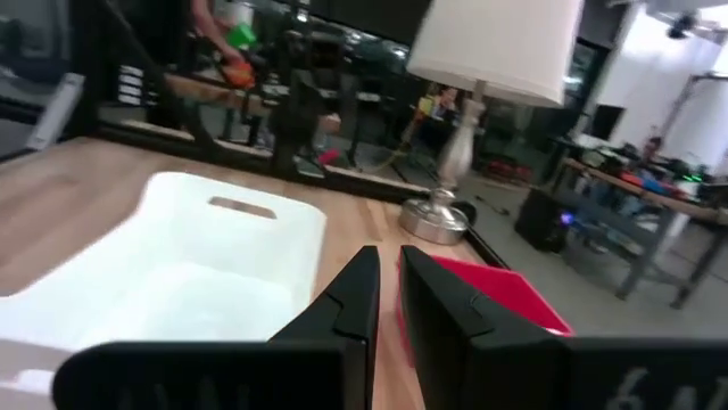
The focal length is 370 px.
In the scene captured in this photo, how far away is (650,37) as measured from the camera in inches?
181.84

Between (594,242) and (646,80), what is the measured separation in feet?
8.734

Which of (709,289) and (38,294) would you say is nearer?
(38,294)

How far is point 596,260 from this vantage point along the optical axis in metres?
3.597

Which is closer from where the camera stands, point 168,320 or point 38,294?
point 38,294

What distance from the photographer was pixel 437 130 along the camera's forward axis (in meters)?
4.742

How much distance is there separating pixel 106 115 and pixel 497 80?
0.734 meters

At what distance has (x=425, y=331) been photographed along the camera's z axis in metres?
0.085

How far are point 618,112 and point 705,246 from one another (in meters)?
1.463

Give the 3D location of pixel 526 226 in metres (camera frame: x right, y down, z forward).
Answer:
(1.660, 0.215, 3.746)

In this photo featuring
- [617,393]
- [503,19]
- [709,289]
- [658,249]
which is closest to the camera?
[617,393]

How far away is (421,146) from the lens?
15.800 ft

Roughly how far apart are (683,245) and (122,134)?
415.9 cm

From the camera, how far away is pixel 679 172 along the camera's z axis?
308.3 centimetres

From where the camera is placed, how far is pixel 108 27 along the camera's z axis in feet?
2.095

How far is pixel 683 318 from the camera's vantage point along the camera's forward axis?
9.493 feet

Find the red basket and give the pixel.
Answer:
(489, 289)

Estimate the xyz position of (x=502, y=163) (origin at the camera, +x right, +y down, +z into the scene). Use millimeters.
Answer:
(2028, -595, 5360)
